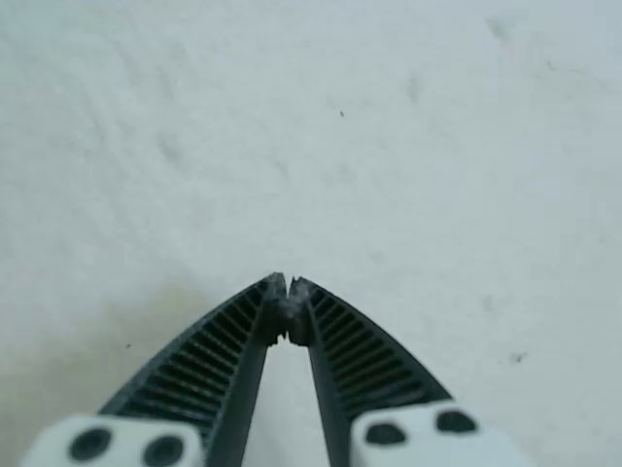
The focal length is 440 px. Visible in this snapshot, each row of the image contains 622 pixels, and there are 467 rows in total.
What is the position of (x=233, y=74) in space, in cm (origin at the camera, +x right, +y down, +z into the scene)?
(-2.7, -5.7, 16.6)

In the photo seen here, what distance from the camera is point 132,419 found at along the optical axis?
0.08 metres

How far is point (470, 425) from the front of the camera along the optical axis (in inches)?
3.02

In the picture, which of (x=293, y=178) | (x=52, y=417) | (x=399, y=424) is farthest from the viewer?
(x=293, y=178)

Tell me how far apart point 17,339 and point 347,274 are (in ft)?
0.35

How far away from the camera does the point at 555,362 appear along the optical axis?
0.545 ft

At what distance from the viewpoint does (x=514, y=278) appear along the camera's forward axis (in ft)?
0.56

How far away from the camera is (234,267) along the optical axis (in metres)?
0.15

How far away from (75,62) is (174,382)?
123mm

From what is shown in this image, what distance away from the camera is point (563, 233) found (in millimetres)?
179

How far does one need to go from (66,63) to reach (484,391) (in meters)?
0.19

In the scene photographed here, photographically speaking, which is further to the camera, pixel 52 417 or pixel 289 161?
pixel 289 161

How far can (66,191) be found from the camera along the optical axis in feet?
0.47

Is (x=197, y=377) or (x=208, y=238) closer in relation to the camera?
(x=197, y=377)

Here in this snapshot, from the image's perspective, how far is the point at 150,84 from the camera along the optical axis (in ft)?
0.52

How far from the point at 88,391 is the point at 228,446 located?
6.9cm

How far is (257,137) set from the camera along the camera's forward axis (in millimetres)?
162

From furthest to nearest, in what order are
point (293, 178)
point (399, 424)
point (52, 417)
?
point (293, 178) → point (52, 417) → point (399, 424)

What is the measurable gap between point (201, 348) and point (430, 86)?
0.14 metres

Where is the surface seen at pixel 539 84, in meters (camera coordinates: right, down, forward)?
(0.103, -0.062, 0.194)

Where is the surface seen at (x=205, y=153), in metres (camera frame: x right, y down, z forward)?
(-0.035, -0.026, 0.157)

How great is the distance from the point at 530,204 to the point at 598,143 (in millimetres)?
48
